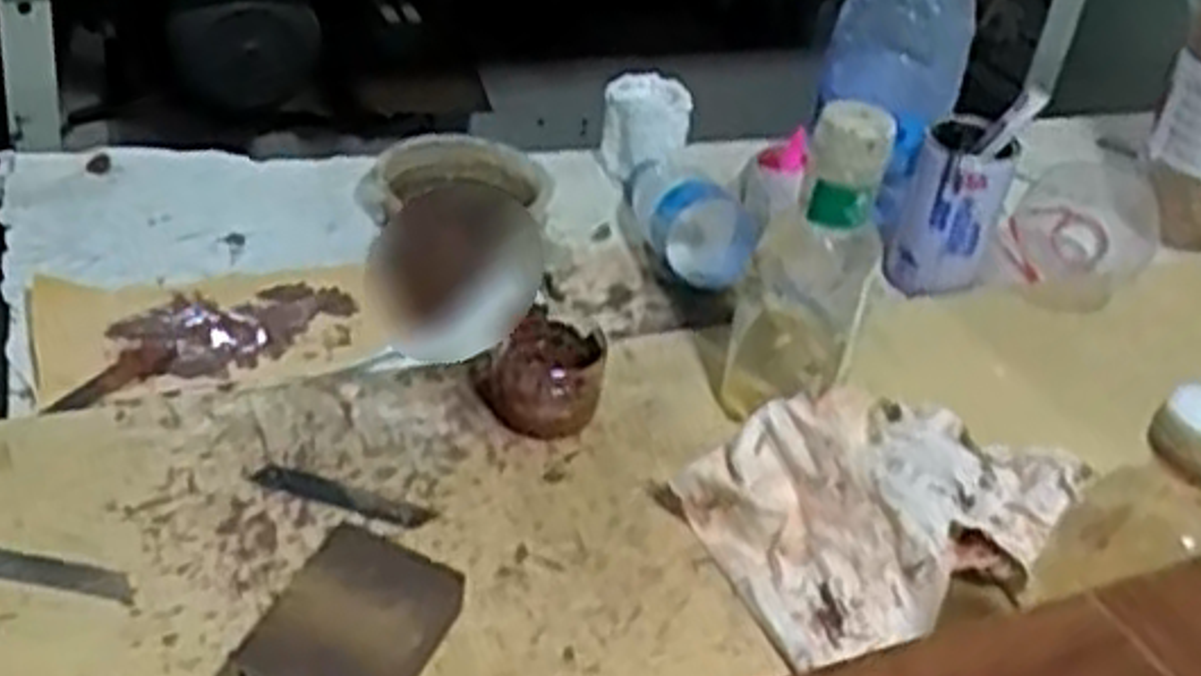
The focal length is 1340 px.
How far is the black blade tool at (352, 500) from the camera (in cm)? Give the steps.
Edge pixels: (255, 471), (427, 523)
Actual span parallel to the image plane ≈ 9.5 cm
Span in the image = √((427 - 255)² + (523 - 471)²) = 180 px
Depth = focal length × actual span / span in the image = 1340 × 9.5 / 180 = 70.7 cm
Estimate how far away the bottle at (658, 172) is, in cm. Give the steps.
Edge pixels: (618, 76), (724, 292)
Actual span parallel to the image plane ≈ 17.9 cm
Span in the image = √((724 - 618)² + (292 - 76)²) = 241 px
Depth = focal length × actual span / span in the image = 1340 × 17.9 / 241 = 99.5 cm
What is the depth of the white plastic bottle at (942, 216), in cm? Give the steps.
Edge pixels: (978, 119), (908, 296)
Actual span parallel to the image plane ≈ 13.4 cm
Span in the image = √((978 - 908)² + (296 - 119)²) = 190 px
Depth = focal length × actual span / span in the image = 1340 × 13.4 / 190 = 94.5 cm
